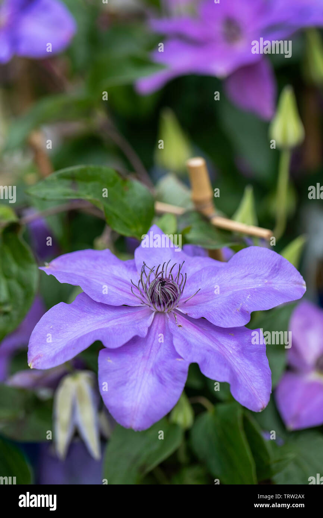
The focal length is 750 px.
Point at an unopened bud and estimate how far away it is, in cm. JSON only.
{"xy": [287, 122], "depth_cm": 49.5}
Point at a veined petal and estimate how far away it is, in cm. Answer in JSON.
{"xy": [83, 329], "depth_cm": 34.1}
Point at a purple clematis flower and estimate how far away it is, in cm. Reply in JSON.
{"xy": [165, 322], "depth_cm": 36.1}
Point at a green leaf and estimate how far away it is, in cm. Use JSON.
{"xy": [91, 188], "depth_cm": 38.8}
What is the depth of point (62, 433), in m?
0.415
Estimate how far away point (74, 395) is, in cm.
41.4
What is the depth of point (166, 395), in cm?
32.8
